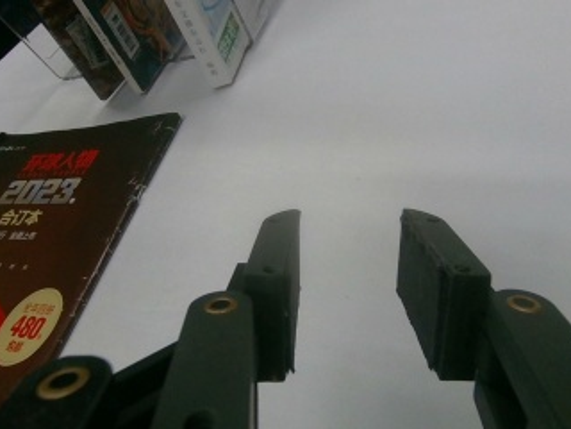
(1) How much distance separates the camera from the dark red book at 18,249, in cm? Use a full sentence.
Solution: The depth of the dark red book at 18,249 is 27.0 centimetres.
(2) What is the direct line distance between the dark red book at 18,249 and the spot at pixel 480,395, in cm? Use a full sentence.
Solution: Measured in 3D, the distance from the dark red book at 18,249 to the spot at pixel 480,395 is 29.3 centimetres.
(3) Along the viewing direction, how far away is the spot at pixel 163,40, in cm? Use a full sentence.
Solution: Looking through the camera, the spot at pixel 163,40 is about 34.8 centimetres away.
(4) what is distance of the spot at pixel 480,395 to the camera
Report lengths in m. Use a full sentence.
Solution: Looking through the camera, the spot at pixel 480,395 is about 0.069 metres away.
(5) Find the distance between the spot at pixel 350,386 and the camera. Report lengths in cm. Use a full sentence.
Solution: From where the picture was taken, the spot at pixel 350,386 is about 14.5 centimetres away.
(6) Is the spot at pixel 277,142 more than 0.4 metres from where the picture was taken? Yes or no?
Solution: no
